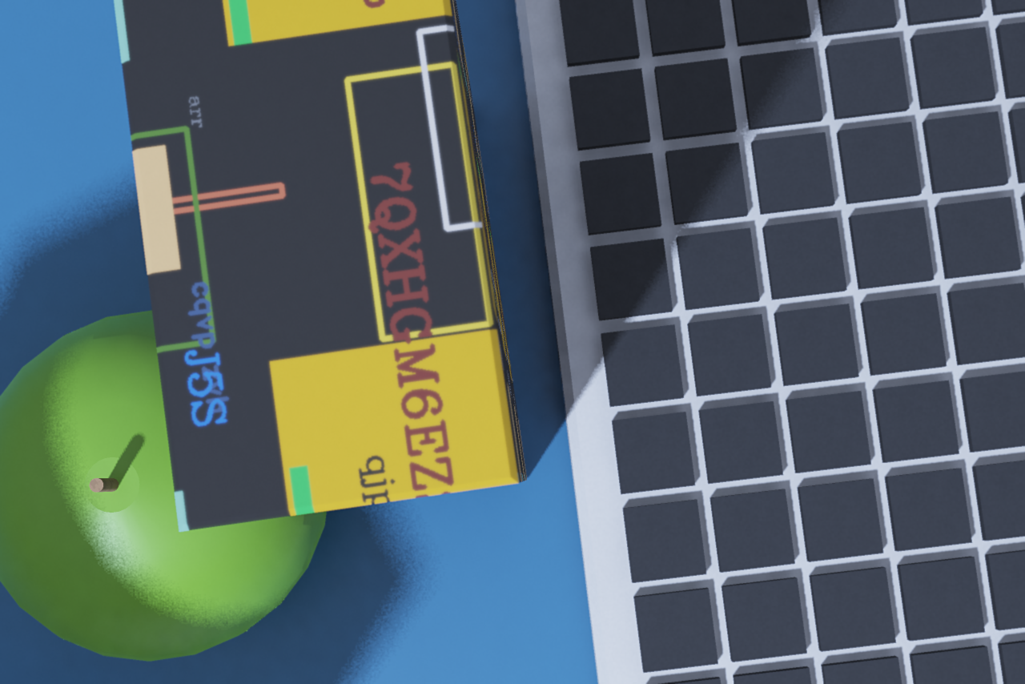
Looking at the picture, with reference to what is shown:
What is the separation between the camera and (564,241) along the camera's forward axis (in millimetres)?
339

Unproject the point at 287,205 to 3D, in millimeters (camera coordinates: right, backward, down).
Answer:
(-26, -176, -16)

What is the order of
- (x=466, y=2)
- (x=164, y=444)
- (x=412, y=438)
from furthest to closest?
(x=466, y=2), (x=164, y=444), (x=412, y=438)

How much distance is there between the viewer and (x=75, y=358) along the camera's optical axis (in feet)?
0.971

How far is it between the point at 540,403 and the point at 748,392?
0.047 metres

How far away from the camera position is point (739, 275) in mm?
334

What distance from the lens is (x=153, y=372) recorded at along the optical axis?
292 mm

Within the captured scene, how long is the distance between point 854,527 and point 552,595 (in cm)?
6.8

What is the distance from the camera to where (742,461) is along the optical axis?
0.331 meters

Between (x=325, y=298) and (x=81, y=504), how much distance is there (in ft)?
0.422

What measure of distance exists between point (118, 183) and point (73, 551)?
0.340 ft

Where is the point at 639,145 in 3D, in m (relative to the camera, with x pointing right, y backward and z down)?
(0.028, -0.340, -0.043)

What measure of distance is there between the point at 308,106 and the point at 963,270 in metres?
0.198

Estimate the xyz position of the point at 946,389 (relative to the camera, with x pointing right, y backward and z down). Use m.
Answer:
(0.093, -0.331, 0.010)

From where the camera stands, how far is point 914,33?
0.341 m

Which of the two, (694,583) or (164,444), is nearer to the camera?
(164,444)

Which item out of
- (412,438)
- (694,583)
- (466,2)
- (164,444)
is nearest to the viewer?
(412,438)

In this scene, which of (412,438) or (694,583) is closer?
(412,438)

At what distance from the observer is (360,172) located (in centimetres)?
17.6

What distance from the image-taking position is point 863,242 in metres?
0.335

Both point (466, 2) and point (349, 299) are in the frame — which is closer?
point (349, 299)

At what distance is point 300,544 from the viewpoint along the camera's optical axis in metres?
0.305

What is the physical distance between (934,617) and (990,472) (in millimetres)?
33
